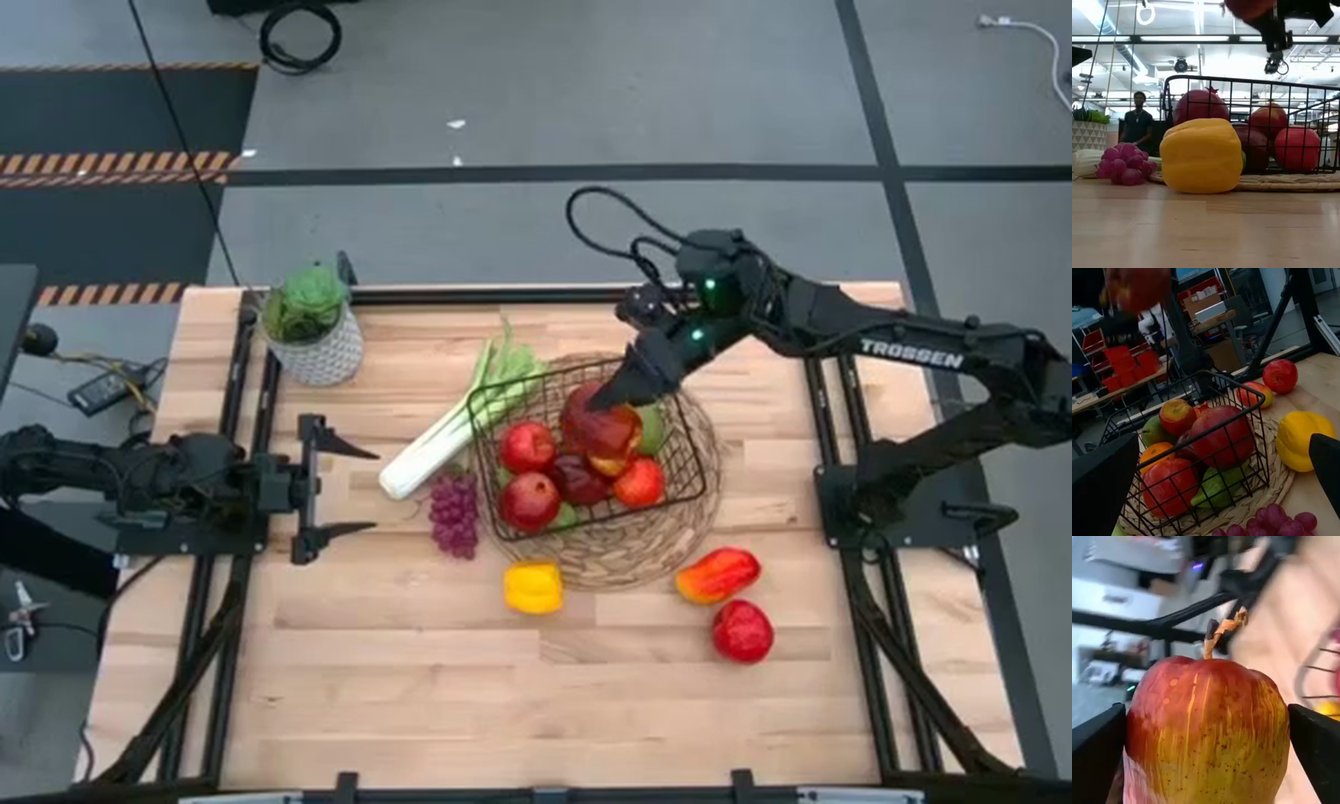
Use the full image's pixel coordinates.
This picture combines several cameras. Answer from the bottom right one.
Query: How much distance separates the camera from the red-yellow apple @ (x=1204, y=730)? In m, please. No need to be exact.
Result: ~0.08 meters.
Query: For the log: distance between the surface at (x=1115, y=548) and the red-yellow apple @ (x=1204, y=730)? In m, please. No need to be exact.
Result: ~5.74 meters.
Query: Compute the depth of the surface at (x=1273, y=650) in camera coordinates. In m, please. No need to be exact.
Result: ~0.58 meters.
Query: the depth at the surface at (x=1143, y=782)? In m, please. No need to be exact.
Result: ~0.09 meters.
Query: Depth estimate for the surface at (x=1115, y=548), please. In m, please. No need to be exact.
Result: ~4.87 meters.
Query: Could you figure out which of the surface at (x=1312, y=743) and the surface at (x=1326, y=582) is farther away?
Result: The surface at (x=1326, y=582).
